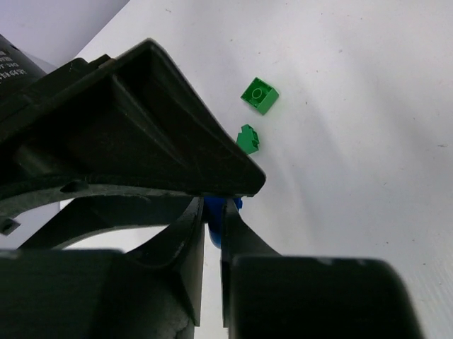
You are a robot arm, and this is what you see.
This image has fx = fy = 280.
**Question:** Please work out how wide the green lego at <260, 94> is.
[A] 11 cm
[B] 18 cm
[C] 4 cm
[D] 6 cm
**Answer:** C

